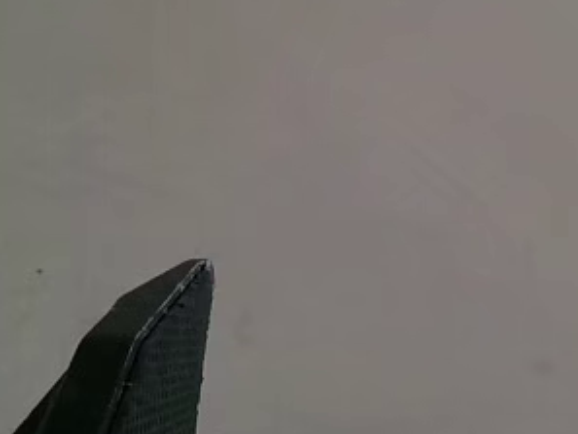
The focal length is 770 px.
When pixel (193, 226) and pixel (172, 425) are compared by distance to the camera, the closer is pixel (172, 425).
The distance between the lens and pixel (90, 156) is 9.6 in.
Relative to the camera, pixel (386, 362) sits at a depth of 8.0 in.
Pixel (481, 368) lies at roughly 8.0 in from the camera.
The distance between the lens and pixel (181, 370) is 3.7 in.
Pixel (61, 388) appears at a camera distance of 3.1 in.
